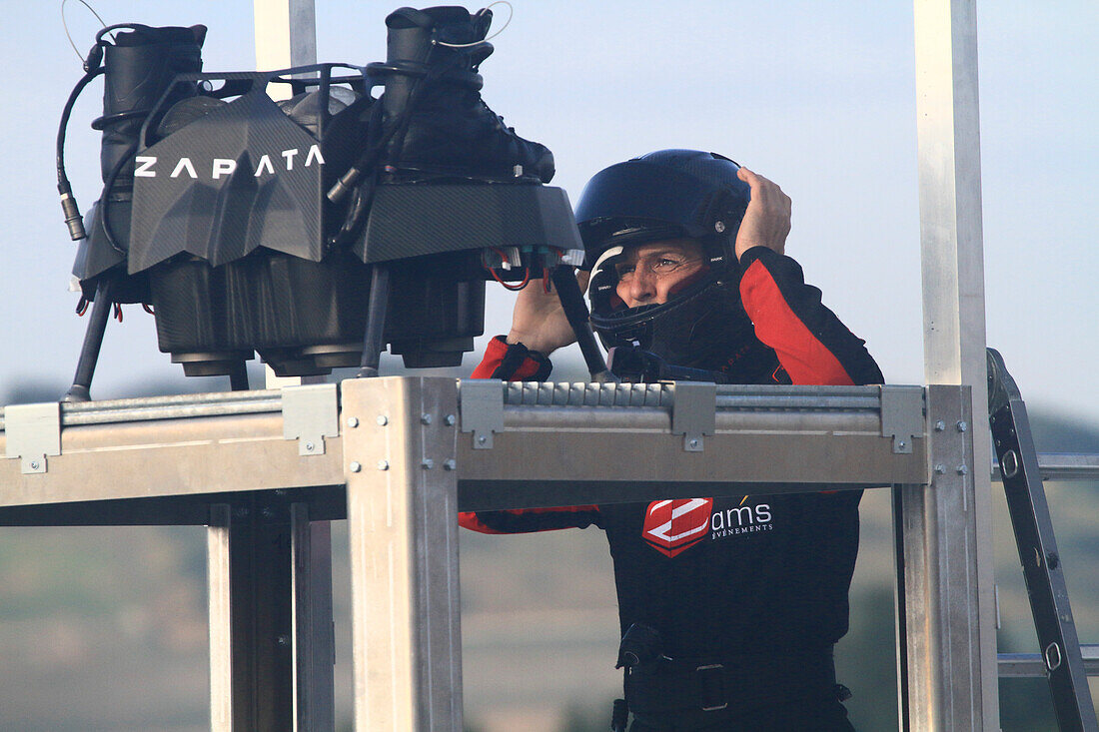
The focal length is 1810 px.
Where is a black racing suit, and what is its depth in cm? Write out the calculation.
Position in the image: (731, 547)
Opposite edges: (714, 725), (760, 248)
Span in pixels = sqrt((760 - 714)^2 + (725 - 248)^2) = 479 px
Physical span ≈ 68.1 cm
Distance = focal length * physical span / span in pixels = 1810 * 68.1 / 479 = 257.3 cm
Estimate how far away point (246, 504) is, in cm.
223.8
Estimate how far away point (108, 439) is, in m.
1.793
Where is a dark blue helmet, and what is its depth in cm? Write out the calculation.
Position in the image: (657, 218)
Opposite edges: (600, 337), (705, 154)
Span in pixels = sqrt((705 - 600)^2 + (337 - 154)^2) = 211 px
Physical span ≈ 30.6 cm
Distance = focal length * physical span / span in pixels = 1810 * 30.6 / 211 = 262.5 cm
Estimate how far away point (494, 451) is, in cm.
174.0
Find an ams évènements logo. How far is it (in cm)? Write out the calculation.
Position in the image: (699, 522)
Opposite edges: (641, 528), (770, 515)
Span in pixels = sqrt((770 - 641)^2 + (528 - 515)^2) = 130 px
Physical span ≈ 18.5 cm
Distance = focal length * physical span / span in pixels = 1810 * 18.5 / 130 = 257.6 cm
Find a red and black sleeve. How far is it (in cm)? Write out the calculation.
Position in the image: (525, 517)
Opposite edges: (501, 336), (531, 531)
Span in pixels = sqrt((531 - 501)^2 + (531 - 336)^2) = 197 px
Physical span ≈ 29.7 cm
Distance = focal length * physical span / span in pixels = 1810 * 29.7 / 197 = 272.9 cm
